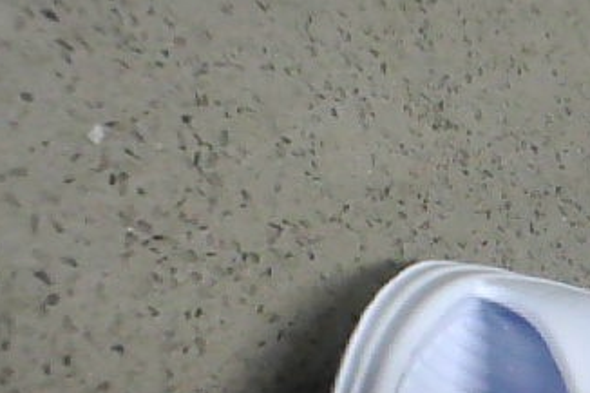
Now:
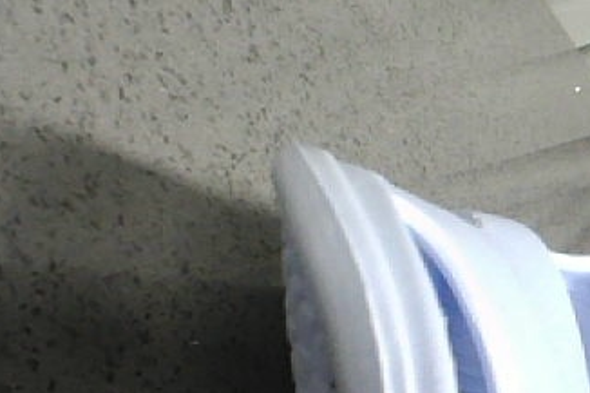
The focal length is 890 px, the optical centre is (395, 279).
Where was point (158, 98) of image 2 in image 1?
[560, 227]
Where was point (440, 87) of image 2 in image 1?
out of view
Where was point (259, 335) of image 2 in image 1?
out of view
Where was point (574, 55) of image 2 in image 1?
out of view
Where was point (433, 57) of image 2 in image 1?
out of view
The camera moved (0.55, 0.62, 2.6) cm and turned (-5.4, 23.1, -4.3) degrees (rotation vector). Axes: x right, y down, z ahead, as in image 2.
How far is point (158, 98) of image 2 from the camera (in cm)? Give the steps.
Same point in image 1: (560, 227)
Lens distortion: small
With the camera's turn undone = (560, 227) rotated by (5.4, -23.1, 4.3) degrees = (203, 139)
Parallax in x = 203 - 158 = 45 px
Pixels from centre = 203 - 395 = -192 px
Depth = (focal length * move right - pixels from centre * move ahead) / parallax = (890 * 0.55 - (-192) * 2.6) / 45 = (489.5 - (-499.2)) / 45 = 988.7 / 45 = 22.0 cm
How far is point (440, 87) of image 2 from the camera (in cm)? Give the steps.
Same point in image 1: out of view, so can't triangulate
Depth ≈ 41.9 cm
